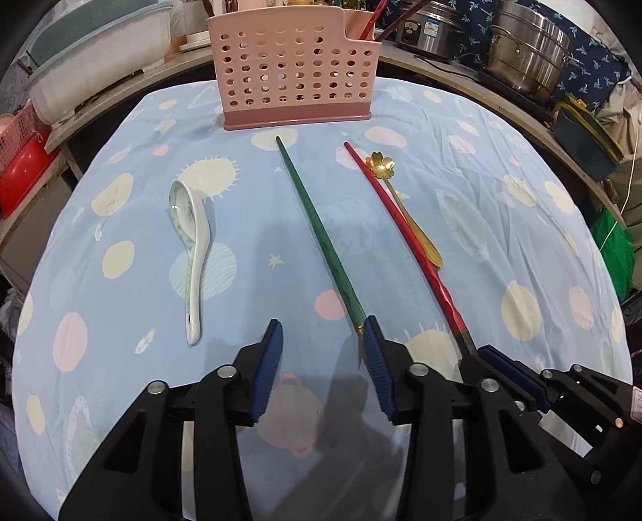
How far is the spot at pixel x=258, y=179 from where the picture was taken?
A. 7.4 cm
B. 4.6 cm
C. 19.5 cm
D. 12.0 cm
C
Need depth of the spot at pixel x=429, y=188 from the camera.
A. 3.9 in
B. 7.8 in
B
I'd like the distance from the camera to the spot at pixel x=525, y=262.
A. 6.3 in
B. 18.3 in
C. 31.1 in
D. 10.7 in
A
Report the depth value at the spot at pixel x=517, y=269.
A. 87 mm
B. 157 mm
B
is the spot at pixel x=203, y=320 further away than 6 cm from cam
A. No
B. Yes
B
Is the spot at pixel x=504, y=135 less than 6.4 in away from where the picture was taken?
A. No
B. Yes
A
